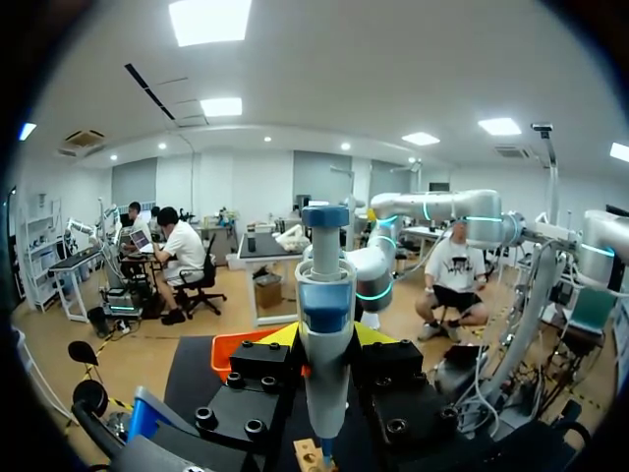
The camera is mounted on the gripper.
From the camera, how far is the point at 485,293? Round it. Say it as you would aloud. Two hundred fifty-six centimetres.
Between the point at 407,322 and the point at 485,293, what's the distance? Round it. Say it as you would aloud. One hundred seventy-three centimetres.
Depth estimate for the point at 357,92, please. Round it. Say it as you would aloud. Two hundred sixteen centimetres.
